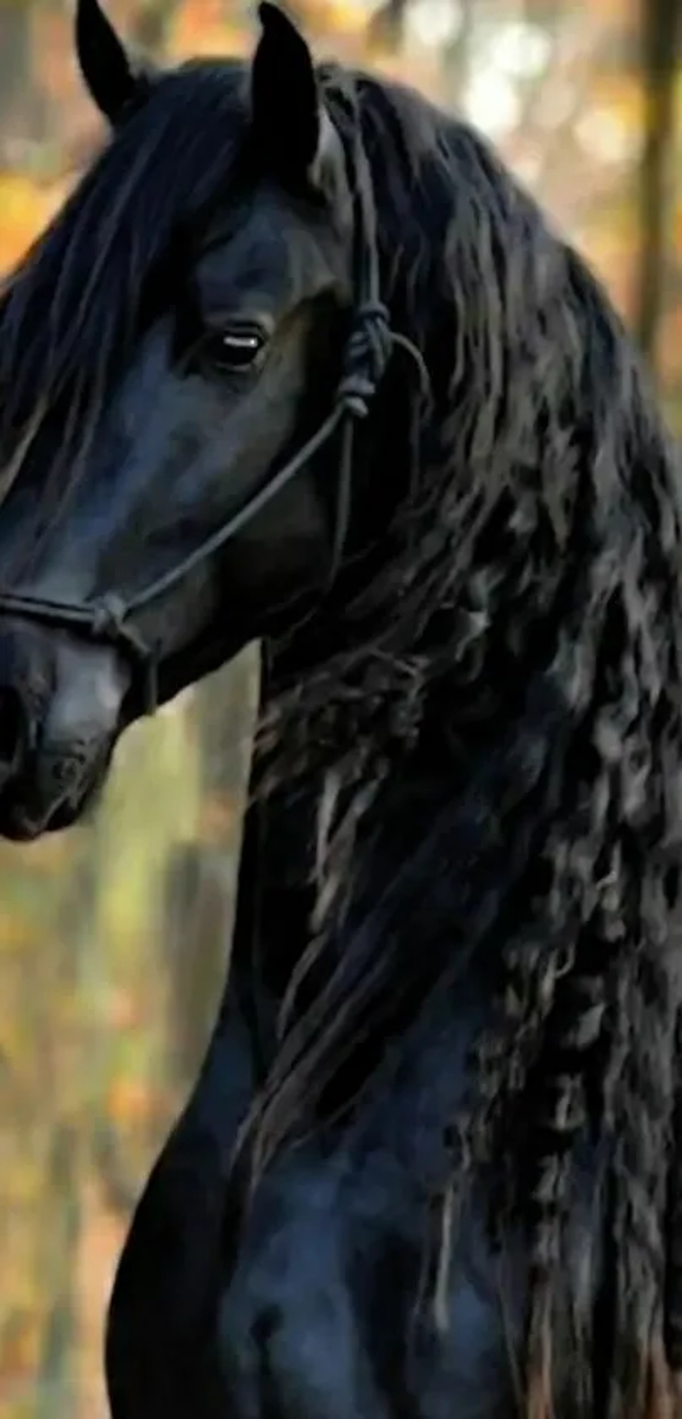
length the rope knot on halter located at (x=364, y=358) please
0.08 m
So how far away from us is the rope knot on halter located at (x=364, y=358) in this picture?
2.41 m
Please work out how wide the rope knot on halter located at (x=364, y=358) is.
0.03 m
